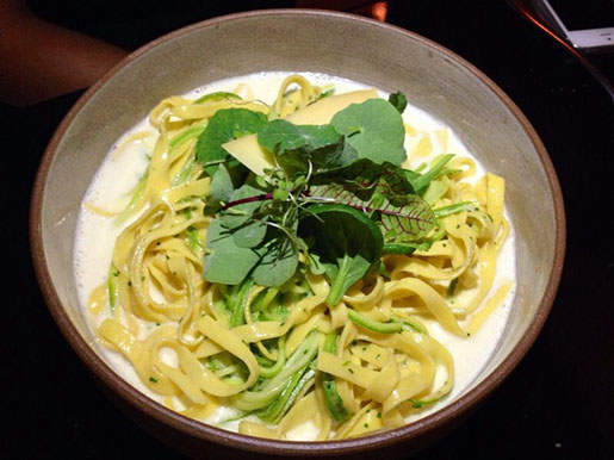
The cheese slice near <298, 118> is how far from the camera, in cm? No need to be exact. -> 44 cm
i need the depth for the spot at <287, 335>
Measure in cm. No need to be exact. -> 42 cm
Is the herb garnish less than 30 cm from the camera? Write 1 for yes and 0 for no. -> 0
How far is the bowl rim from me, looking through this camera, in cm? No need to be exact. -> 37 cm
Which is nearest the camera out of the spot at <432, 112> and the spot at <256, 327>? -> the spot at <256, 327>
